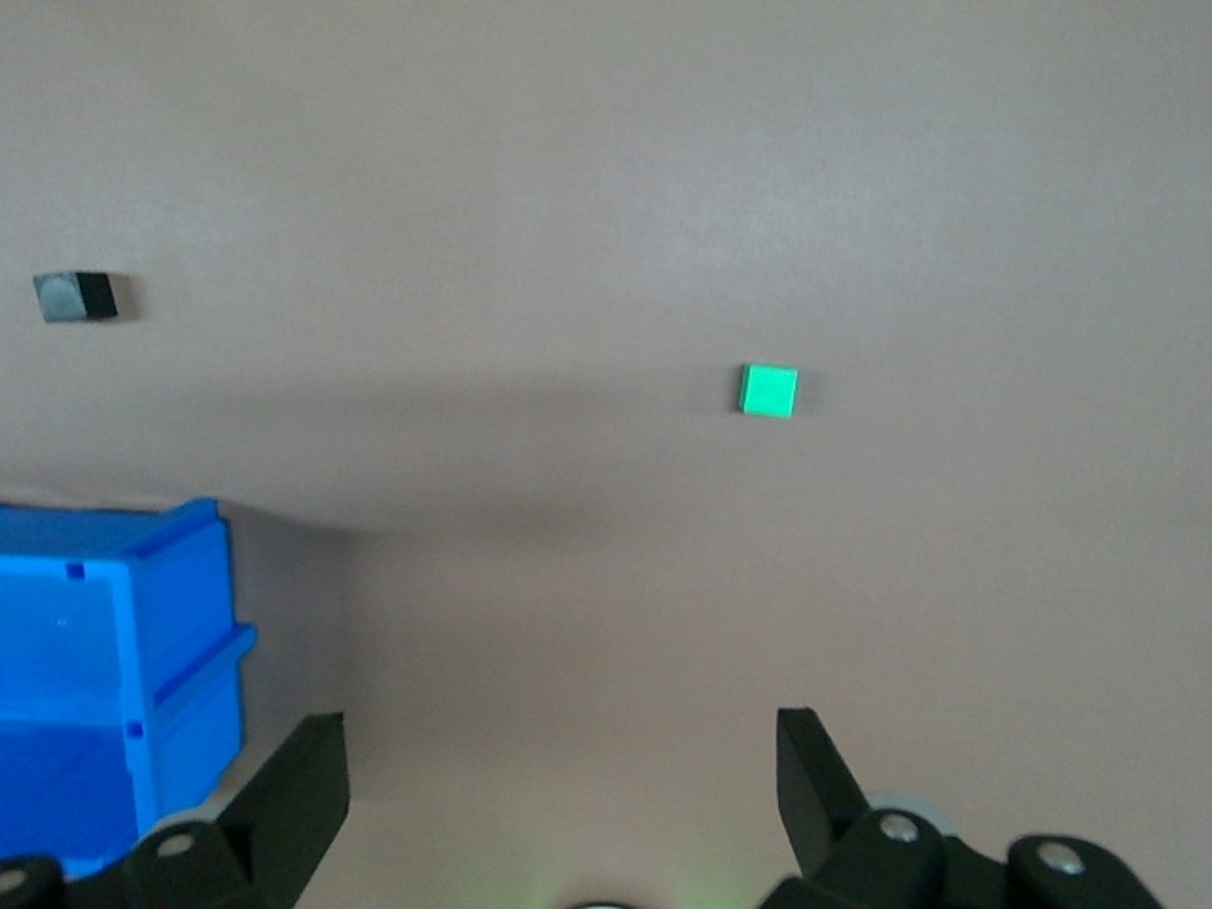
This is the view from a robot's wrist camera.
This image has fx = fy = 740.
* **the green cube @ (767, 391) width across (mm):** 42
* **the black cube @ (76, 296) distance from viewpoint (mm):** 544
